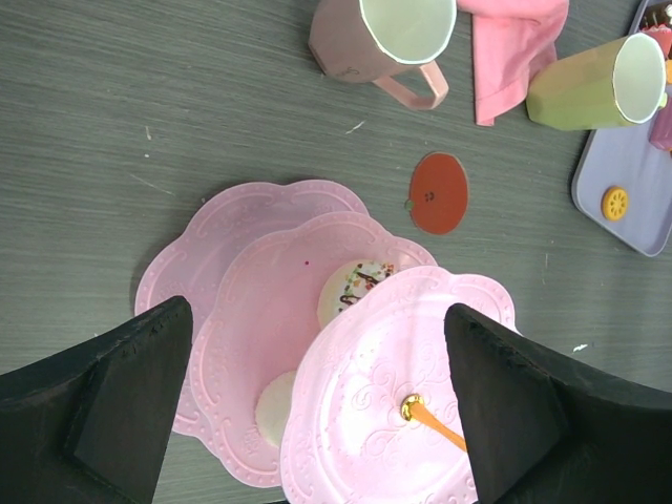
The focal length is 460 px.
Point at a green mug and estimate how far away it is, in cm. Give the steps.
Position in the image: (596, 89)
Edge pixels: (586, 52), (608, 126)
Apparent size = √((608 − 586)² + (126 − 52)²) = 77 px
Real size ≈ 7.6 cm
Depth = focal length × real size / apparent size = 460 × 7.6 / 77 = 45.4 cm
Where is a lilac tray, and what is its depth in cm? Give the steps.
Position in the image: (622, 162)
Edge pixels: (611, 233), (650, 127)
Apparent size = √((650 − 611)² + (233 − 127)²) = 113 px
Real size ≈ 15.9 cm
Depth = focal length × real size / apparent size = 460 × 15.9 / 113 = 64.7 cm
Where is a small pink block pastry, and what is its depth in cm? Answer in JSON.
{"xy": [671, 121], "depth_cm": 60.8}
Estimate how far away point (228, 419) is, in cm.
29.5
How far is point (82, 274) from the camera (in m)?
0.351
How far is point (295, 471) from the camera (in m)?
0.203
